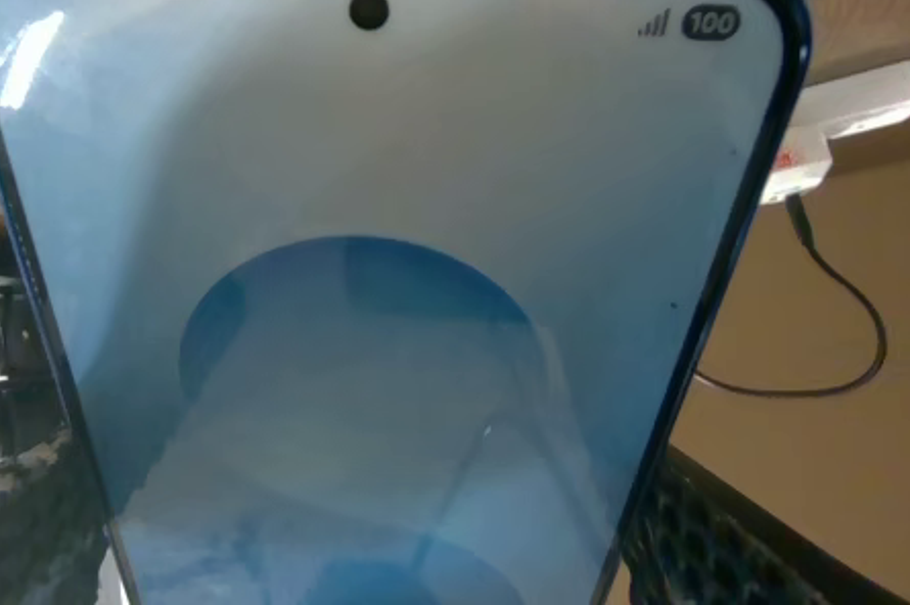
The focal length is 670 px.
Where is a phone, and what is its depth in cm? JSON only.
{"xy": [383, 158], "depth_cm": 6.3}
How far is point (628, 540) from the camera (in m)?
0.089
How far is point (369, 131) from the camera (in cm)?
6.2
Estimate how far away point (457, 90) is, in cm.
5.9
